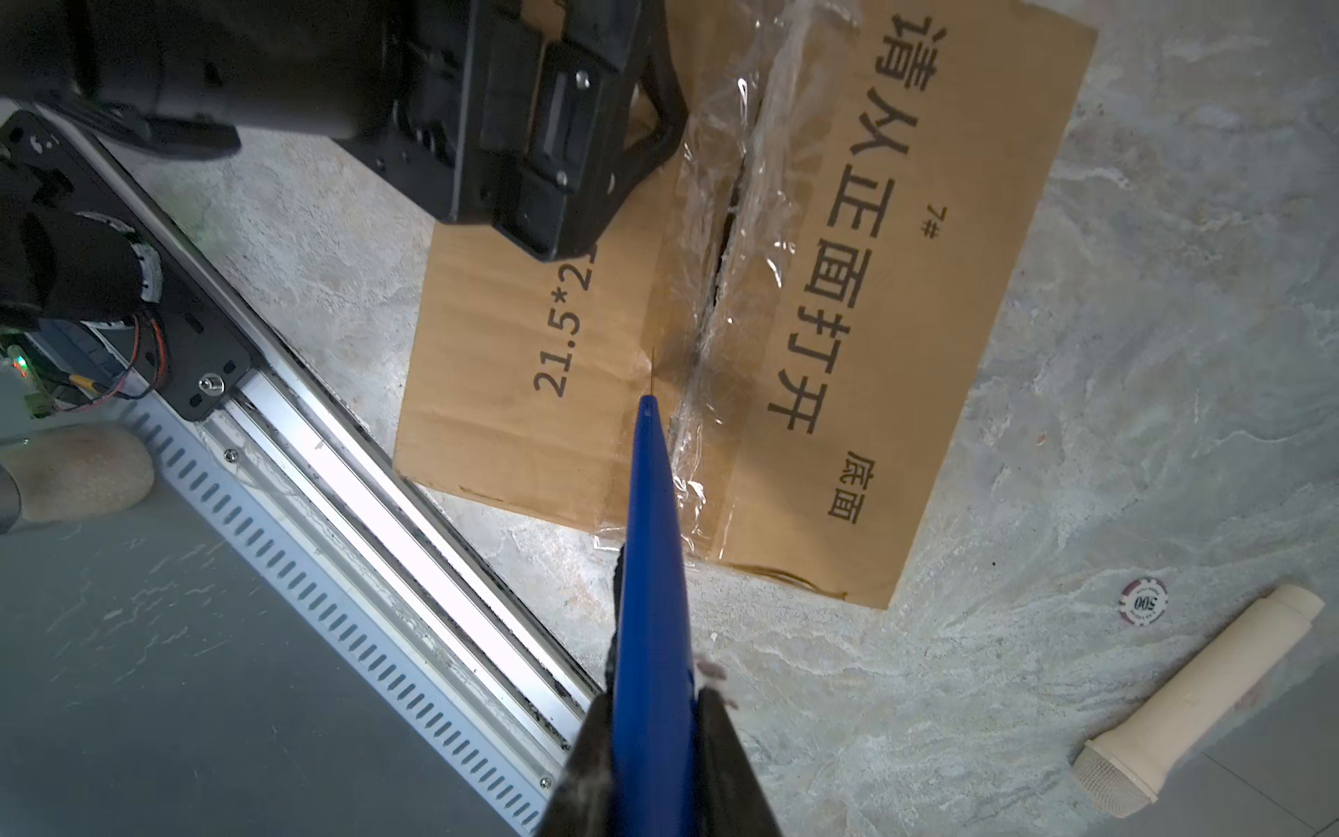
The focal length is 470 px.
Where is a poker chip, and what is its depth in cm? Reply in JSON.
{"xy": [1143, 600], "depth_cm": 40.2}
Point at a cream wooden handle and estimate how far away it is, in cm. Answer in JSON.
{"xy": [1195, 710], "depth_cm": 38.6}
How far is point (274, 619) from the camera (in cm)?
37.7
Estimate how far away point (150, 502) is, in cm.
35.7
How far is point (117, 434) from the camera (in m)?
0.338
